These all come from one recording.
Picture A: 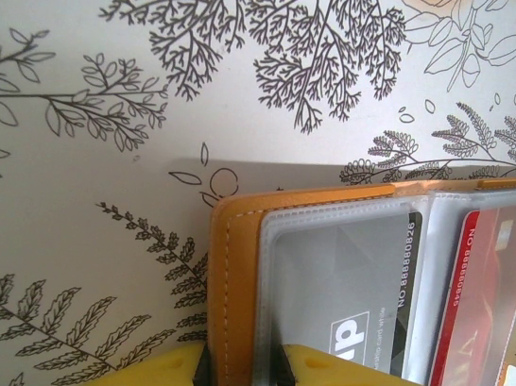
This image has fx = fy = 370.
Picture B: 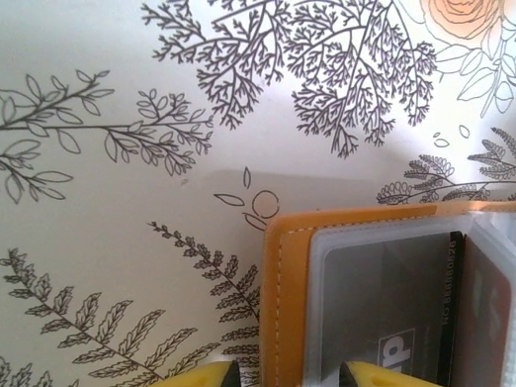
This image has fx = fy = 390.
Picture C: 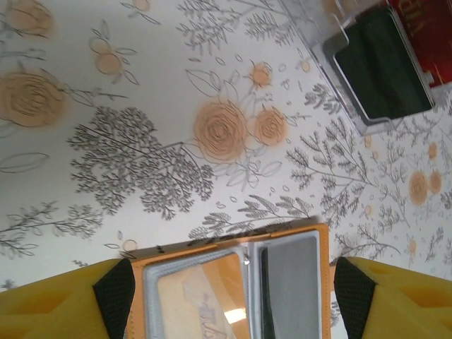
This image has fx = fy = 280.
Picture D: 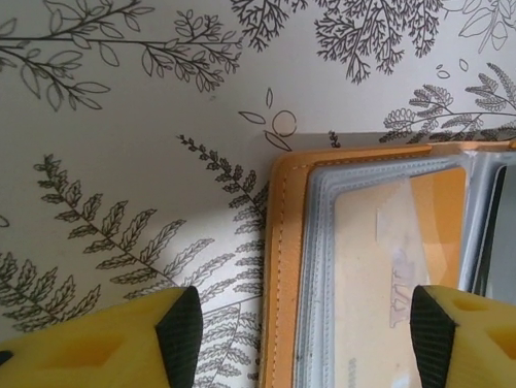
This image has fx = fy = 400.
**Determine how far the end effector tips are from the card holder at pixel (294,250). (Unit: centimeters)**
2.1 cm.

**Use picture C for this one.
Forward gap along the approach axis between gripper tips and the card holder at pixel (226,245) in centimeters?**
7.2 cm.

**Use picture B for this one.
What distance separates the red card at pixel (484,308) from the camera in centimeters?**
11.5 cm.

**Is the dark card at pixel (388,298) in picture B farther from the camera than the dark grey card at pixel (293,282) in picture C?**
No.

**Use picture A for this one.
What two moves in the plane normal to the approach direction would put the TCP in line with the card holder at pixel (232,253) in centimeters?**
Left 0.3 cm and up 3.2 cm.

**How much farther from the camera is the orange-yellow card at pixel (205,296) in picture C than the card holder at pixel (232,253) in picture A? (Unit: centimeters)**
8.6 cm.

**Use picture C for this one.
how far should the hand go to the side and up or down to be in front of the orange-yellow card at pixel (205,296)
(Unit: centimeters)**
Left 1.6 cm and down 7.0 cm.

